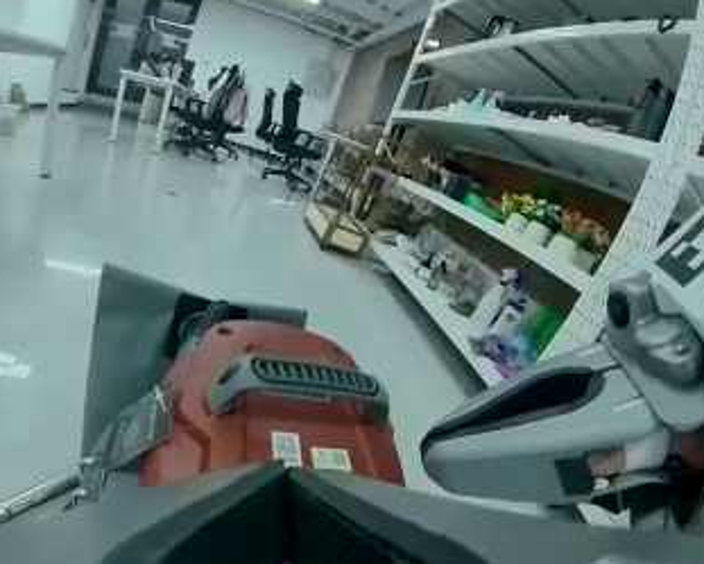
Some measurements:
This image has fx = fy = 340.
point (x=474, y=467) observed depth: 0.13 m
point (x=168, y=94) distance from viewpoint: 2.83 m
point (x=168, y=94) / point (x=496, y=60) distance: 2.89 m
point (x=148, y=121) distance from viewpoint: 3.63 m
